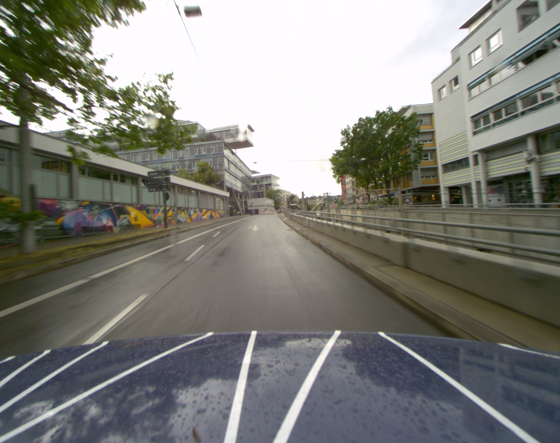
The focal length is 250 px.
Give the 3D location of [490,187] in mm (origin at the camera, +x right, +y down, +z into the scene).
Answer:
(23441, -3970, 30585)

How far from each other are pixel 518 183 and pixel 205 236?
2846 cm

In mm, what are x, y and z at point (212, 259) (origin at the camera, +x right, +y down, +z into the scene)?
(-2316, 1243, 8127)

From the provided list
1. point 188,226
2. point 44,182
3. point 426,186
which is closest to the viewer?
point 44,182

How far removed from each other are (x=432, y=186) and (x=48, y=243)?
53.5m

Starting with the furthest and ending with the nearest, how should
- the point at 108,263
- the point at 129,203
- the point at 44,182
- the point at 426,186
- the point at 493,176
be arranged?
the point at 426,186 → the point at 493,176 → the point at 129,203 → the point at 44,182 → the point at 108,263

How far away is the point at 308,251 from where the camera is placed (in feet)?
29.7

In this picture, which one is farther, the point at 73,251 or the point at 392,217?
the point at 392,217

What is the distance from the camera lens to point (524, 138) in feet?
75.4

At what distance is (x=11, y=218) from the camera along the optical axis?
636 centimetres

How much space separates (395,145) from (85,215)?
143 ft

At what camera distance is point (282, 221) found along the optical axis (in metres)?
26.3

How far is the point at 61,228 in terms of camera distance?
1295 cm

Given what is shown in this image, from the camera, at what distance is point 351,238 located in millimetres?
8440

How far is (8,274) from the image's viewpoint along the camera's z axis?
18.7 feet

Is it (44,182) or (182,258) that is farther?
(44,182)

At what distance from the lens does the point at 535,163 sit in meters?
22.1

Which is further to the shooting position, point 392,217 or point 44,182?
point 392,217

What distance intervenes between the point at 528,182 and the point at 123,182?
3565 centimetres

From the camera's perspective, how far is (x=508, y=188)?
2610cm

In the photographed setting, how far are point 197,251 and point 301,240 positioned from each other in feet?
16.1

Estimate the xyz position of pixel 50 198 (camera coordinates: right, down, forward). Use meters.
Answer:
(-13.04, -1.27, 12.60)

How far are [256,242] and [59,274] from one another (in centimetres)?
740
